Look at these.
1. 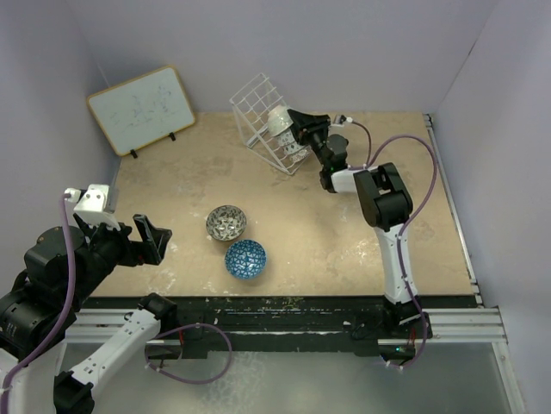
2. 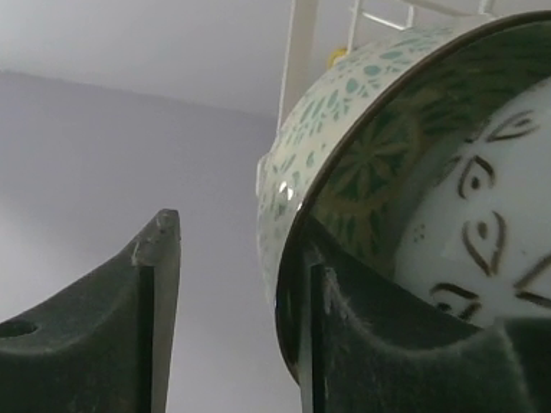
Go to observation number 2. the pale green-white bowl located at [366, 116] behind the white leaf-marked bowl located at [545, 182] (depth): 0.9 inches
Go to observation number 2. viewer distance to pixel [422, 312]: 3.3 inches
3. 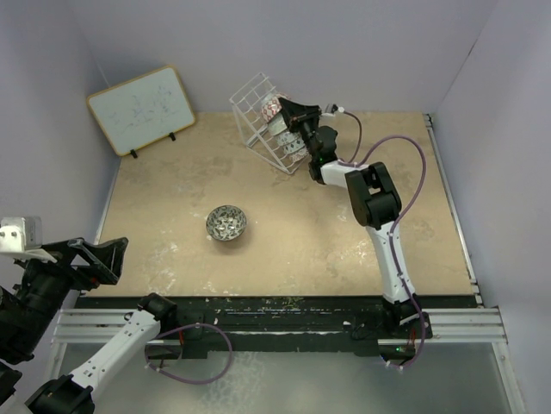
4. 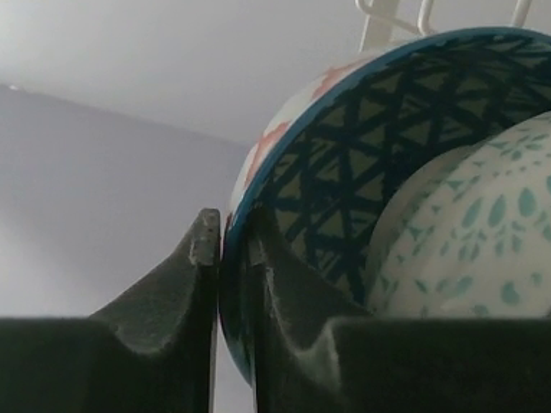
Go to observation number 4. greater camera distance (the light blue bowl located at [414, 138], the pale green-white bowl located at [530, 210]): the light blue bowl
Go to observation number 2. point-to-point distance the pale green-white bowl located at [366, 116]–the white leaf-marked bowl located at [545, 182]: 1.5 inches
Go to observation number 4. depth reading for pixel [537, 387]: 1.3 inches
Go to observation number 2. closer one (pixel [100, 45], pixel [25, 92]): pixel [100, 45]
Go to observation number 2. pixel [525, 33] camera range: 4.7 inches
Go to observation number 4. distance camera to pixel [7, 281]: 30.9 inches
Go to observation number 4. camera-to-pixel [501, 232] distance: 4.4 inches
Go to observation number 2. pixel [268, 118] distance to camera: 31.3 inches
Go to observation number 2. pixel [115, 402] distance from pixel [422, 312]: 1.7 inches
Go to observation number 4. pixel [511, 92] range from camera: 6.8 inches
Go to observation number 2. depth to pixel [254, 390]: 29.4 inches
